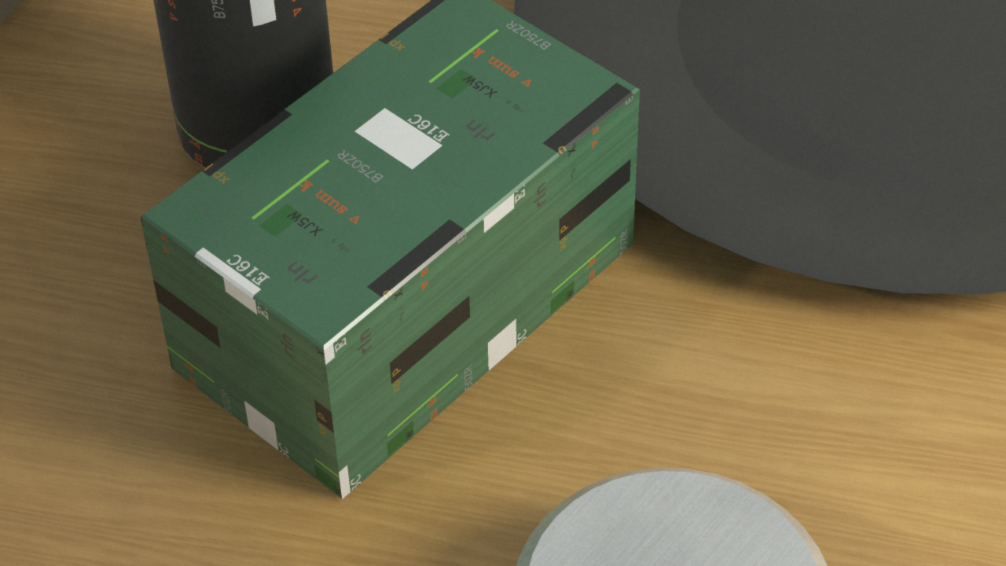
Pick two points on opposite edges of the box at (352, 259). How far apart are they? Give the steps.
Physical size ~ 15.1 cm
Opposite edges: (202, 391), (584, 57)
Size in the image = sqrt((584 - 202)**2 + (391 - 57)**2) = 507 px
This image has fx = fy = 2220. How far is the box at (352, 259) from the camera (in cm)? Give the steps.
Depth = focal length * physical size / size in the image = 2220 * 15.1 / 507 = 66.1 cm
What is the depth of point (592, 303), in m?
0.686
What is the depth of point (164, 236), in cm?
61.5
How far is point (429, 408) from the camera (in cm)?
65.1
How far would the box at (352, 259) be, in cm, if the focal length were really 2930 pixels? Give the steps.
Depth = focal length * physical size / size in the image = 2930 * 15.1 / 507 = 87.3 cm
